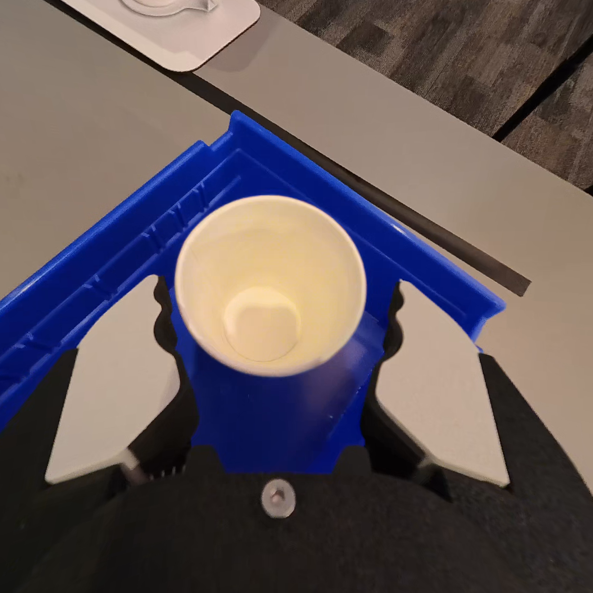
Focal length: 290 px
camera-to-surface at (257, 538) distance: 44mm
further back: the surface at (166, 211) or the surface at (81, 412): the surface at (166, 211)
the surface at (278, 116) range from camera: 331mm
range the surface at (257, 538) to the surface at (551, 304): 378mm
